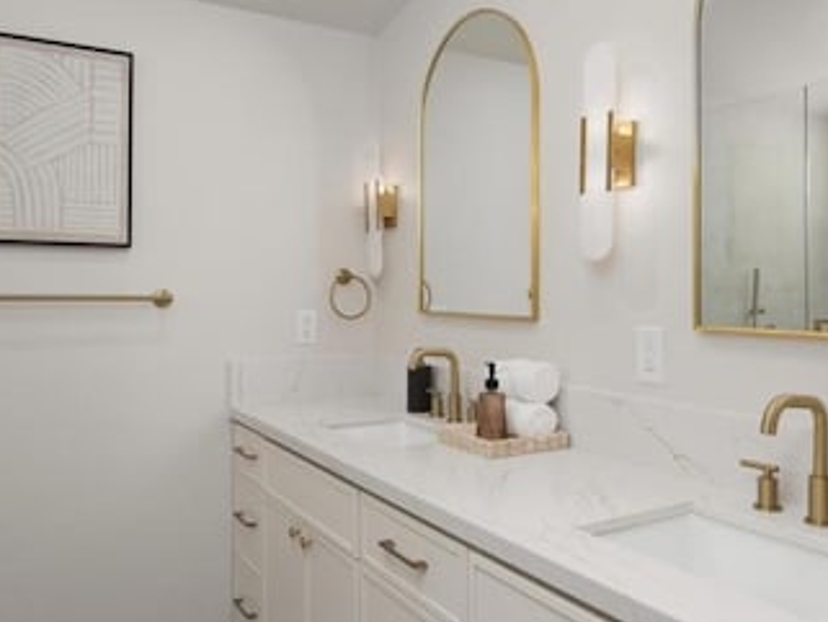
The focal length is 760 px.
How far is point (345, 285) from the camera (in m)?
2.81
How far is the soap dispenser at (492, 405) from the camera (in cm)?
189.6
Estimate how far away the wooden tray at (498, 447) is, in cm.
186.9
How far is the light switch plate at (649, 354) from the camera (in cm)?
172.5
